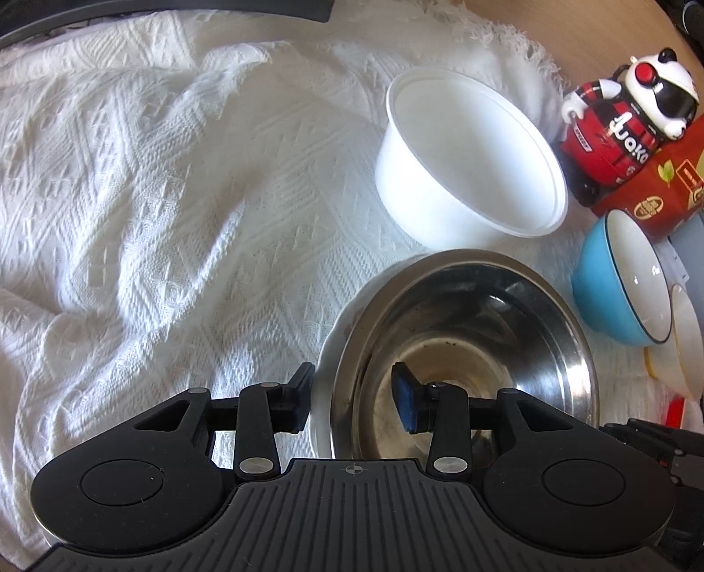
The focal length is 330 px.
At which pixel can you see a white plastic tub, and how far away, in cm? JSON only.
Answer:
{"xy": [471, 163], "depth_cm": 24.3}

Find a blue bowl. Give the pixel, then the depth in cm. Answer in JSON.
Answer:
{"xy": [616, 282], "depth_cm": 20.0}

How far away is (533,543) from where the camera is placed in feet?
0.116

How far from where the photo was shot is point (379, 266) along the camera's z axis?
0.217 meters

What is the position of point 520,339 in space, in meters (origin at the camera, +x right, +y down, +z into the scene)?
(0.103, 0.031, 0.182)

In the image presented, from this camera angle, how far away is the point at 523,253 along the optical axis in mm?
267

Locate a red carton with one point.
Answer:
(669, 185)

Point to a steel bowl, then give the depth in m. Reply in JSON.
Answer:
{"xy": [506, 330], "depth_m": 0.184}

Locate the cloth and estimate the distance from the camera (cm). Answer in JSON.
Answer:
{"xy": [154, 198], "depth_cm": 15.1}

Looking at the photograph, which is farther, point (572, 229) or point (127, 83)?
point (572, 229)

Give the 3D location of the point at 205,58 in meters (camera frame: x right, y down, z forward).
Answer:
(-0.108, -0.170, 0.180)

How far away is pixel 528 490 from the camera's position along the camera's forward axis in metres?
0.048

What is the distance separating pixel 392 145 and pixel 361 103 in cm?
9.7

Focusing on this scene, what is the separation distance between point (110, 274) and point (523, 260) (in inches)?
12.19

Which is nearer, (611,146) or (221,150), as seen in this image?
(221,150)

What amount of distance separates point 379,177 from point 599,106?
28.0cm

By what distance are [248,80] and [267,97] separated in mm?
19

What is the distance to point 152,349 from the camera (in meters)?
0.144

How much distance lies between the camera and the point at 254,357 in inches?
6.65

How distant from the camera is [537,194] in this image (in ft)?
0.709

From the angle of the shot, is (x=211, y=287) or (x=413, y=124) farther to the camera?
(x=413, y=124)

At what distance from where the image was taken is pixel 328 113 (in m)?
0.231
